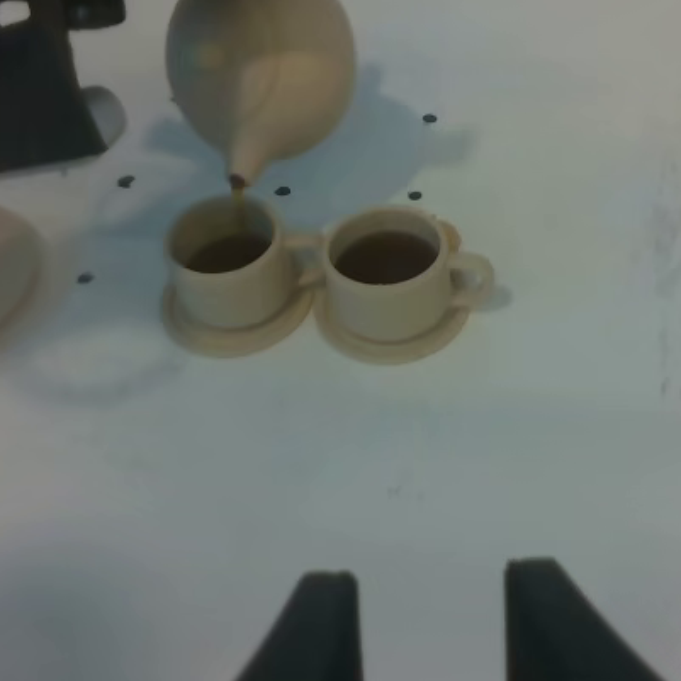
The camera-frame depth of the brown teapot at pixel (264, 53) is 39.0 centimetres.
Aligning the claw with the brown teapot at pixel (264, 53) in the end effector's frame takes 4.6 centimetres to the left and 3.1 centimetres up.
